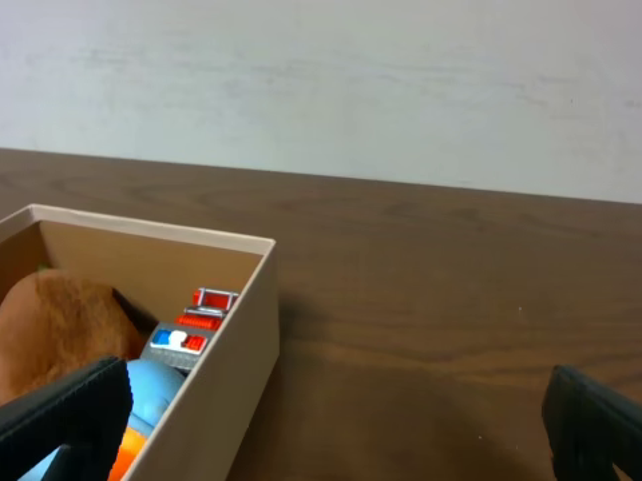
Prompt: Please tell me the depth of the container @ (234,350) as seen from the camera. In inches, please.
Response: The container @ (234,350) sits 8.9 in from the camera.

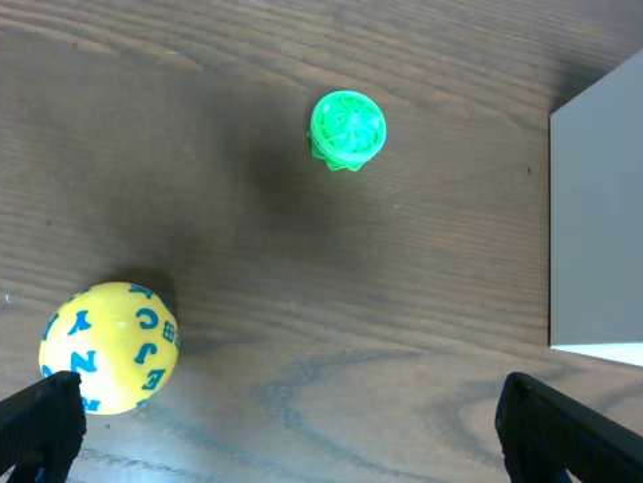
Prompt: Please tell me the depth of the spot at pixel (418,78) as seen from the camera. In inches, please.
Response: The spot at pixel (418,78) sits 13.6 in from the camera.

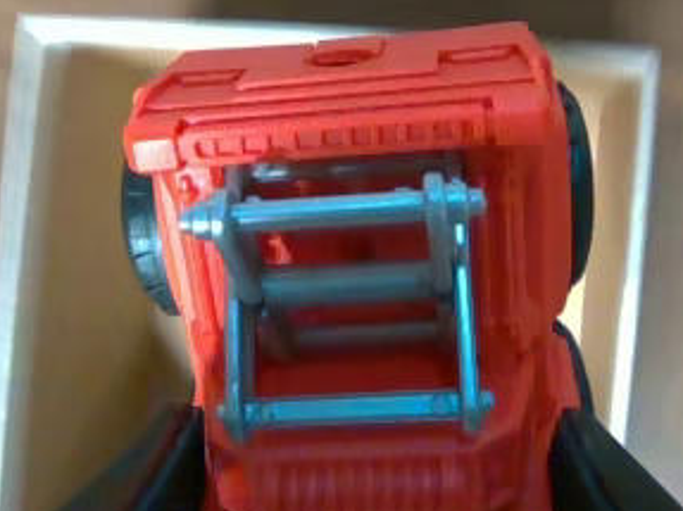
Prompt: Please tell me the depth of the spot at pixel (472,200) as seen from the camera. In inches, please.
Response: The spot at pixel (472,200) sits 3.1 in from the camera.

